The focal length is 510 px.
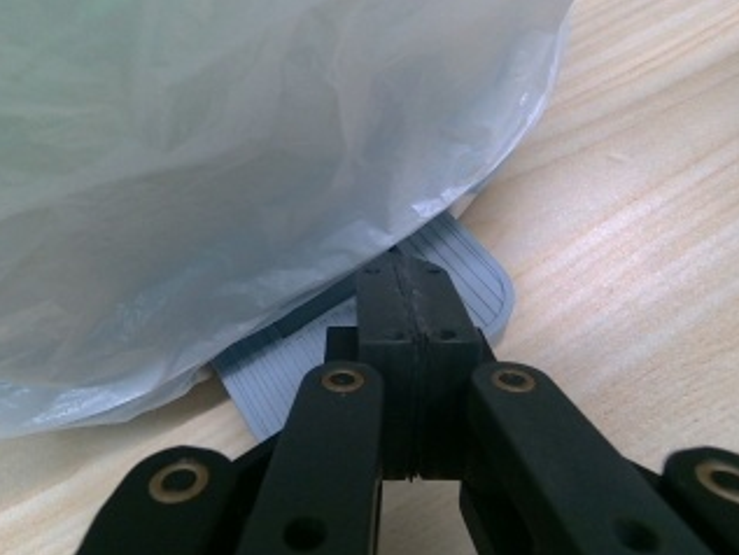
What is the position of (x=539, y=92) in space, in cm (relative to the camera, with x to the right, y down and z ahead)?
(3.4, -3.7, 10.2)

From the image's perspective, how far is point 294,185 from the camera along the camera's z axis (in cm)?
8.4

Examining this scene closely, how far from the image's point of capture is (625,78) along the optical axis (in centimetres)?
17.0

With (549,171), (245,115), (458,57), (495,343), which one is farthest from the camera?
(549,171)

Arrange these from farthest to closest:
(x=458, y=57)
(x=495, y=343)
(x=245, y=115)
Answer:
(x=495, y=343) > (x=458, y=57) > (x=245, y=115)

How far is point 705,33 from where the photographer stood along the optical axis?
175mm

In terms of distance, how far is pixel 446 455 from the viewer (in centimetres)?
7.8

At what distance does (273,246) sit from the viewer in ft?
0.306

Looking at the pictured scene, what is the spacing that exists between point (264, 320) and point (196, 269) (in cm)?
2.0

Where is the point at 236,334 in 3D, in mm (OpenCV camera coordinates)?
(-27, 12, 101)

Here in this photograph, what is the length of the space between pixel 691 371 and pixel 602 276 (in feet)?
0.096

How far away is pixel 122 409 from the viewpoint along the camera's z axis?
102 mm

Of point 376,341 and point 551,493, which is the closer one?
point 551,493

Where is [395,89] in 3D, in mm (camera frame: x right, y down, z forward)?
(4, -31, 84)

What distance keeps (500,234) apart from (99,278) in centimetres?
10.2

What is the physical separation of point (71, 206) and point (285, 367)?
0.063 meters

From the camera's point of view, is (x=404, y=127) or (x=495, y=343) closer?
(x=404, y=127)

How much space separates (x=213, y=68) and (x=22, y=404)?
7.7 cm

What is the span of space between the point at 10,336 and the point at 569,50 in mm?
191

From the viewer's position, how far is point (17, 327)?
7.5 cm

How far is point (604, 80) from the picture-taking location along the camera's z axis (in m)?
0.171

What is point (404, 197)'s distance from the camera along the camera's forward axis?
0.100 metres

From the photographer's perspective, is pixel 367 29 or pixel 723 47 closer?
pixel 367 29
